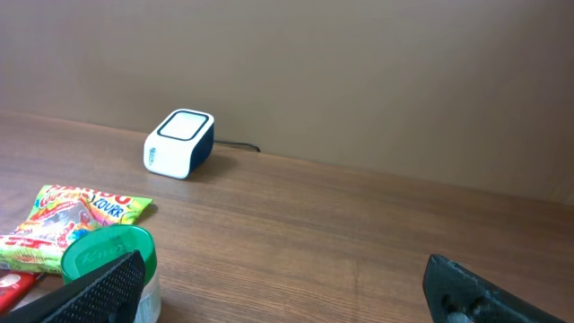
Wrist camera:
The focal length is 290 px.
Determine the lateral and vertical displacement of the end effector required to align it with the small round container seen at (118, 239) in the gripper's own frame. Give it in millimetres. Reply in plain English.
Aligning the claw with the small round container seen at (118, 239) in the gripper's own frame takes 138 mm left and 87 mm down.

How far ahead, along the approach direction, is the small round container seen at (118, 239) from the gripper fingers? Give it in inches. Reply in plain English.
Measured along the approach axis, the fingertips are short of the small round container seen at (118, 239) by 4.6 in.

